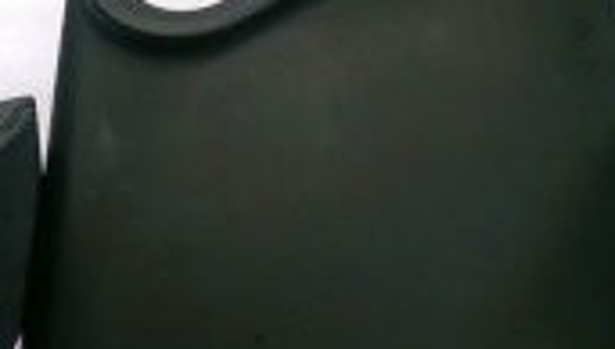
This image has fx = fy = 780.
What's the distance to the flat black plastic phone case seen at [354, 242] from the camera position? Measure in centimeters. 8.7 centimeters
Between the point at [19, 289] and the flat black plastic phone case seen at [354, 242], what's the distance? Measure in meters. 0.037 meters
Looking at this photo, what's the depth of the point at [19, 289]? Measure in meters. 0.085 meters
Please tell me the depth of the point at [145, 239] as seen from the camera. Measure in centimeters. 8.7 centimeters
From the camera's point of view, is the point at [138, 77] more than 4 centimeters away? Yes
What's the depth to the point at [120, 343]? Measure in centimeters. 8.4 centimeters
